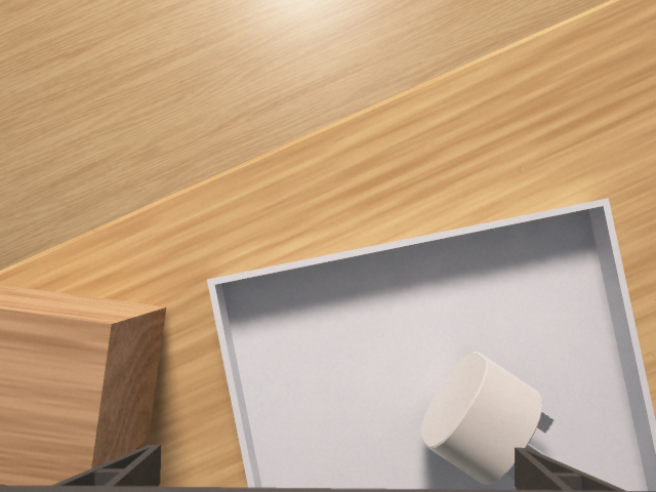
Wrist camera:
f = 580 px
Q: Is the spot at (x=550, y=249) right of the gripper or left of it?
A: right
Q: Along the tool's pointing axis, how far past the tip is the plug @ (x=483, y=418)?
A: 7.0cm
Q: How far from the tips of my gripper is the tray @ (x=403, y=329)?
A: 11.8cm
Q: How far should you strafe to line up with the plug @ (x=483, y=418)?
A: right by 5.0cm
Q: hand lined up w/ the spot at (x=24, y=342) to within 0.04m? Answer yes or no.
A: no
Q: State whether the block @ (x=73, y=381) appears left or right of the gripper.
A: left
